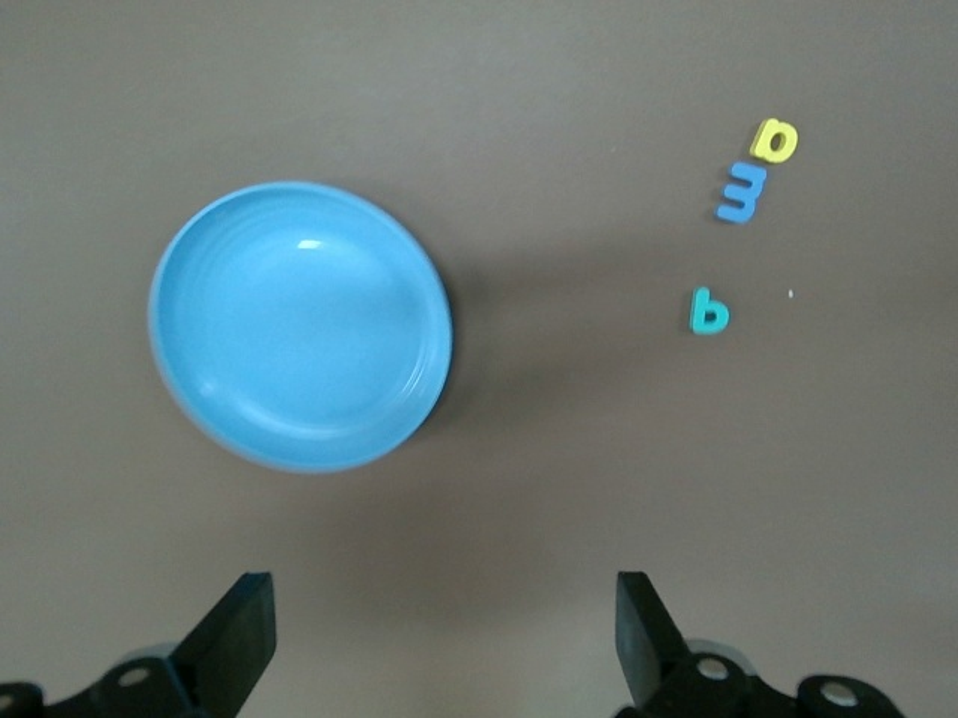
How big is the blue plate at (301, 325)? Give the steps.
True size ≈ 19.8 cm
Edge pixels: (150, 327), (451, 327)
Apparent size = 451 − 150 = 301 px
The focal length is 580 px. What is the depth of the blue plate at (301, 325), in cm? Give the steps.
Depth = focal length × true size ÷ apparent size = 580 × 19.8 ÷ 301 = 38.2 cm
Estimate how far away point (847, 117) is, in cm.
37.4
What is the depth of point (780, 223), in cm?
39.5
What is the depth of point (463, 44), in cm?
35.5
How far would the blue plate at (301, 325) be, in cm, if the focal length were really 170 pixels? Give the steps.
Depth = focal length × true size ÷ apparent size = 170 × 19.8 ÷ 301 = 11.2 cm
